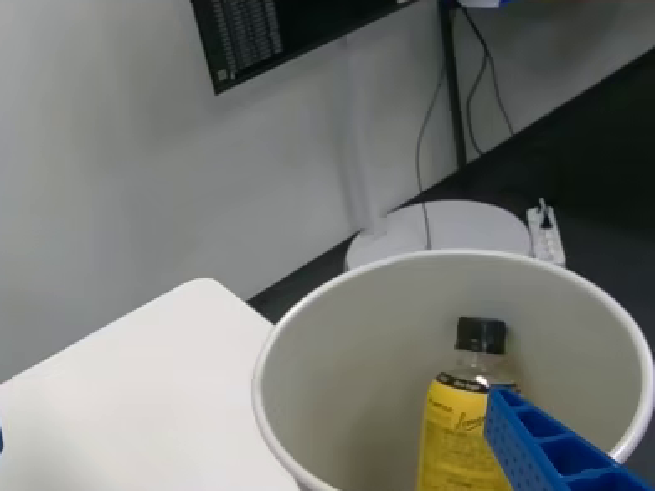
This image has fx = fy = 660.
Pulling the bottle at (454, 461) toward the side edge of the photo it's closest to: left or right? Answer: right
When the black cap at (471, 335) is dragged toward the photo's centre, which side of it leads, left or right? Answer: left
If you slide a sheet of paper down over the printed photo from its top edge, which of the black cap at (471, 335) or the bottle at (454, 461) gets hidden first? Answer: the black cap
